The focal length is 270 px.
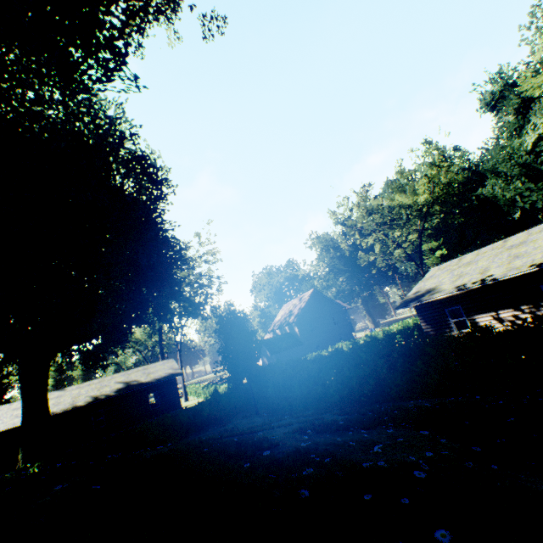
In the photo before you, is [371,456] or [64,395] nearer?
[371,456]

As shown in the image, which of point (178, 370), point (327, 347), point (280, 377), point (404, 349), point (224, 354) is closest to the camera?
point (404, 349)

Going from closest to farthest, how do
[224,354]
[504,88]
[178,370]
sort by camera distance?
[224,354] → [178,370] → [504,88]

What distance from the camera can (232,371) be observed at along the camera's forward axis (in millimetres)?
20438

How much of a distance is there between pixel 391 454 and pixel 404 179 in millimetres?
78432

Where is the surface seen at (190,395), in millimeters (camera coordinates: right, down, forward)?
(-15099, 23162, 50594)

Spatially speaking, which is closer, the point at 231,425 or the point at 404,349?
the point at 404,349

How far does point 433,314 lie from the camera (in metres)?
18.4

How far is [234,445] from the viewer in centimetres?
343

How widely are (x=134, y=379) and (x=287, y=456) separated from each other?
32475mm

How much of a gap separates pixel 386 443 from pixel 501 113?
65295mm

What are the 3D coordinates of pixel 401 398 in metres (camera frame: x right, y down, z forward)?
(4.78, 4.66, 9.97)

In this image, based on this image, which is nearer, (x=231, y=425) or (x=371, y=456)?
(x=371, y=456)

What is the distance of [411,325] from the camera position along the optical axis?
3591 cm

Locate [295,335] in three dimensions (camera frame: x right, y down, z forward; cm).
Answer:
(384, 1017, 4309)

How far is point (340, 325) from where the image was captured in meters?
46.1

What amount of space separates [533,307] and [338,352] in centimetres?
1005

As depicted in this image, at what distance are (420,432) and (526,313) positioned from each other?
15.6 m

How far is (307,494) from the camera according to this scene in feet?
6.00

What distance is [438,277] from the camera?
19.9 meters

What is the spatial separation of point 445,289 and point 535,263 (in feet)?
15.3

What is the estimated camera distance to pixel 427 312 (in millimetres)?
18781

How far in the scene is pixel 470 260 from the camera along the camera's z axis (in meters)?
19.1
